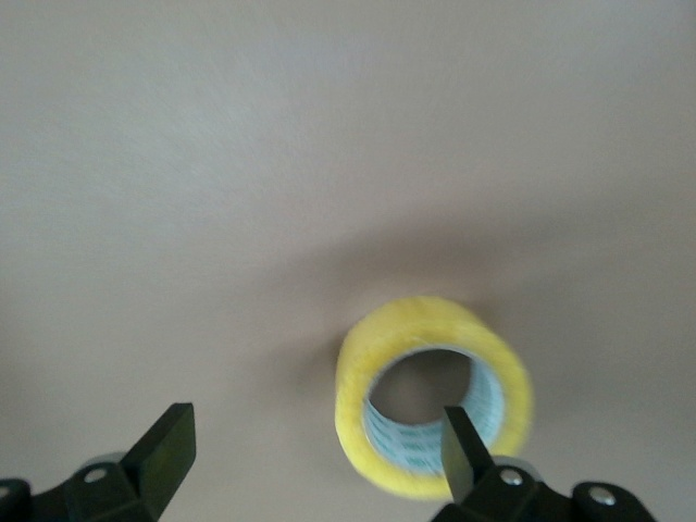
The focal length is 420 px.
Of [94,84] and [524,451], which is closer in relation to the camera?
[94,84]

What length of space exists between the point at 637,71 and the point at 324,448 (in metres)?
0.313

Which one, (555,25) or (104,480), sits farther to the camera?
(555,25)

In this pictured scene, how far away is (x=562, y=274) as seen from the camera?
27.1 cm

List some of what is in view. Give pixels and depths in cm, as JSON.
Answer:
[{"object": "tape", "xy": [432, 394], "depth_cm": 28.1}]

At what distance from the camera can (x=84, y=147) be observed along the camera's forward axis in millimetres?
257

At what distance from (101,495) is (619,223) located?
0.969ft

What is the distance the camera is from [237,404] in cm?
28.6

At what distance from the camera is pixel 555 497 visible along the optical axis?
0.104 meters

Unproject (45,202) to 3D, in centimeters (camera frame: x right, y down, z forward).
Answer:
(-19.3, -3.8, 26.3)

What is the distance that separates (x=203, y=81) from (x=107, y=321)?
16.7cm

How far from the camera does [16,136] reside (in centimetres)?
25.6

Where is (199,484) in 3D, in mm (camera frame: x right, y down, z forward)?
(-107, 157, 296)

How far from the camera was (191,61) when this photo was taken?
249 mm

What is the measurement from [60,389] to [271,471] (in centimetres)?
15.5

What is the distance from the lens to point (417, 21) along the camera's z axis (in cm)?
24.5

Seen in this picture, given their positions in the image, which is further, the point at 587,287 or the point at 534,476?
the point at 587,287

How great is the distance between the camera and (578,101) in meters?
0.253
